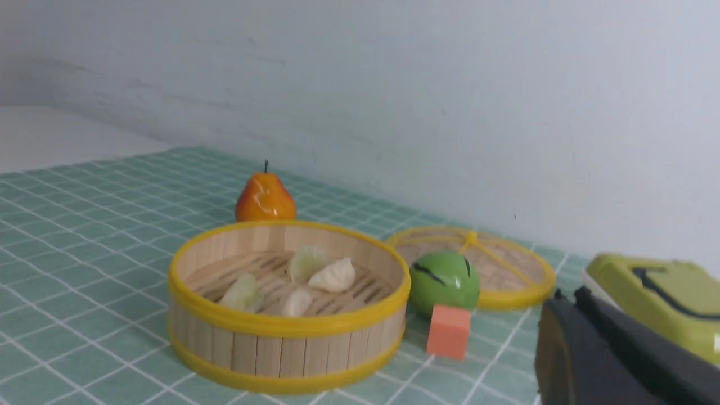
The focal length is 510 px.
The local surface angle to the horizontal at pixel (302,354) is 87°.
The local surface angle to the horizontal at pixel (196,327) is 88°.
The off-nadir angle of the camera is 71°.
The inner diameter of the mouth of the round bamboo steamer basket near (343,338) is 21.0 centimetres.
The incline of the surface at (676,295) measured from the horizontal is 5°.
